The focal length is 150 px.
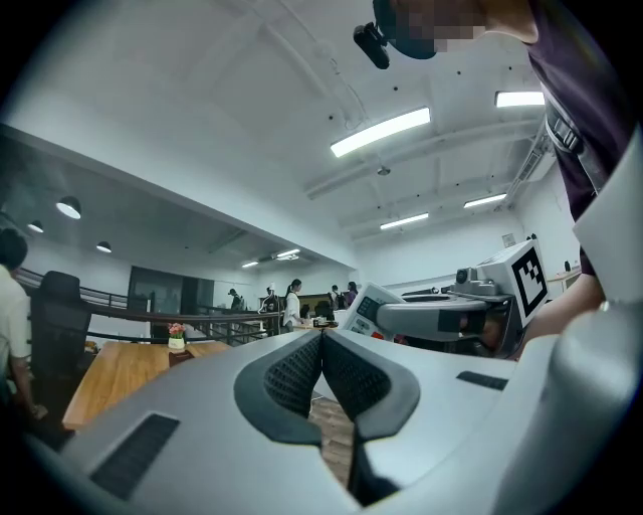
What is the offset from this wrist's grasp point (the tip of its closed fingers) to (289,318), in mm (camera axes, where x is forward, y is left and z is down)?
(2584, 622, 1114)

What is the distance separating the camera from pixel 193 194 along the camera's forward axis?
4.641 feet

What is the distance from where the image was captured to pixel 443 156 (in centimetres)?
246.6

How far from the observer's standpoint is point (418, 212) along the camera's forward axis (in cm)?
413.2

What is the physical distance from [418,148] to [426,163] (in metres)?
0.607

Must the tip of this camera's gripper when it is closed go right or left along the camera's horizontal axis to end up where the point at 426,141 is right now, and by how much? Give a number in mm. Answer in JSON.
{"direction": "right", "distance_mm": 1938}

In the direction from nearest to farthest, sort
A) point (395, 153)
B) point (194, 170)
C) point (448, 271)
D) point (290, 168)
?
point (194, 170), point (395, 153), point (290, 168), point (448, 271)

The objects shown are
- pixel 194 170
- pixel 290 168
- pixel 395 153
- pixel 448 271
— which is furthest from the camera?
pixel 448 271

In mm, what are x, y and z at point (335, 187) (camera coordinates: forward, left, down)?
(3314, -283, -1574)

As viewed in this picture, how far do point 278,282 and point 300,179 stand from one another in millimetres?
4341

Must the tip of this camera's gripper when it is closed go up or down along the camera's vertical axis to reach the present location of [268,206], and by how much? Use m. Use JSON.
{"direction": "up", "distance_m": 0.909}

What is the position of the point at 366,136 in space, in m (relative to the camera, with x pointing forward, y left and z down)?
(1.596, -0.550, -1.516)

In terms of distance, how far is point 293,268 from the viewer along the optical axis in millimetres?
6499

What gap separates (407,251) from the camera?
5.010 m

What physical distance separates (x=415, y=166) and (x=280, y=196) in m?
3.063

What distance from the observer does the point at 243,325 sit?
2.932m

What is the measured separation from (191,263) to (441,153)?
28.804 ft

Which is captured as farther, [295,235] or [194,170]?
[295,235]

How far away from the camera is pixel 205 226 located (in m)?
4.601

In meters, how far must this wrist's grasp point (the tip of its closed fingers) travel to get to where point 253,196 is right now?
2.611

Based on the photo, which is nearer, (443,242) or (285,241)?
(285,241)

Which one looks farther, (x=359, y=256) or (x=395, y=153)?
(x=359, y=256)

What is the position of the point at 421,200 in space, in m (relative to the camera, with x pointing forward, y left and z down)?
(3.772, -2.823, -1.585)

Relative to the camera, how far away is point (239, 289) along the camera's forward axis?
5.725 meters

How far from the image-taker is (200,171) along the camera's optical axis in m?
1.505

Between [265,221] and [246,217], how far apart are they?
0.356m

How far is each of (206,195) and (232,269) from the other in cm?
504.1
